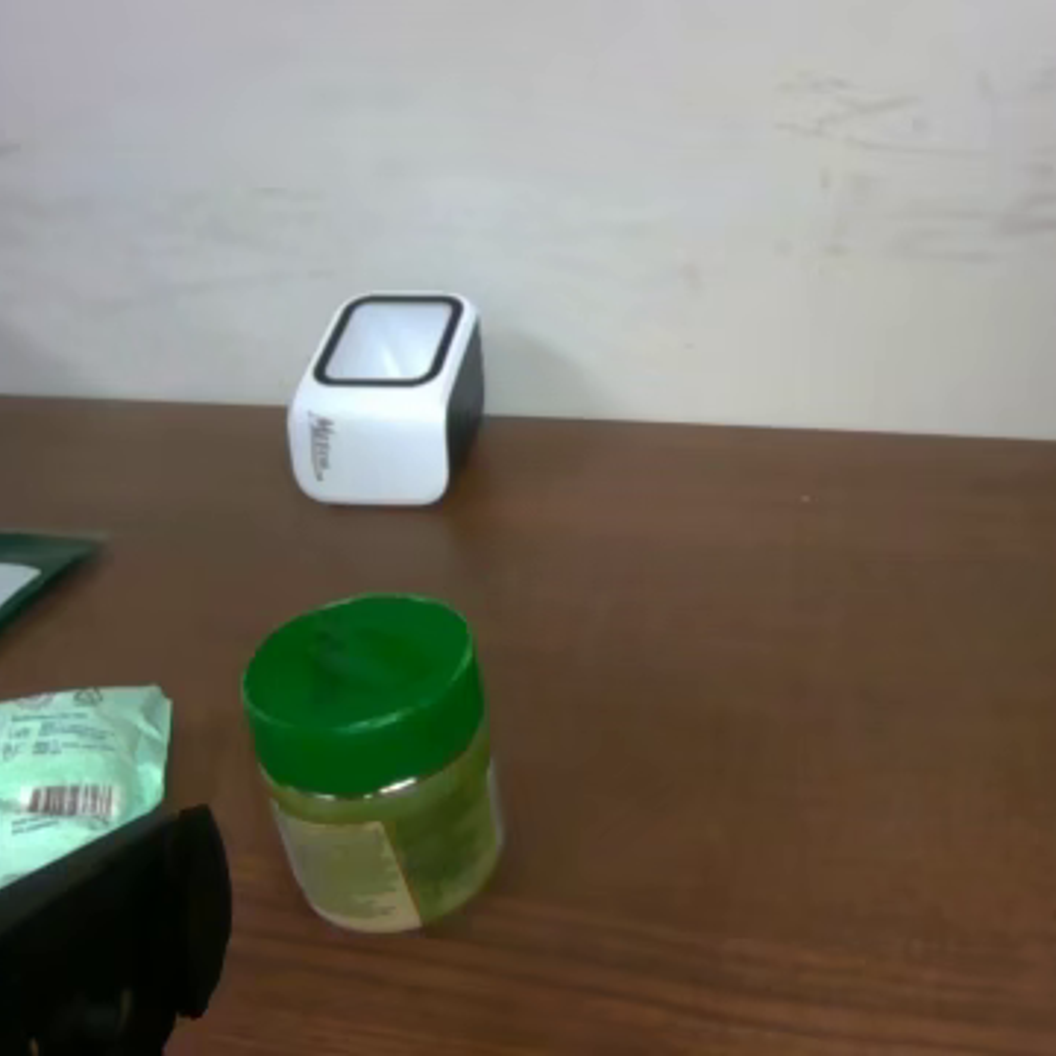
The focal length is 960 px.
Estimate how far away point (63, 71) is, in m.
0.594
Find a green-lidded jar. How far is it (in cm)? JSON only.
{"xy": [362, 687], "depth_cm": 26.0}
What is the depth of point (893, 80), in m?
0.528
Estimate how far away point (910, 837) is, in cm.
32.3
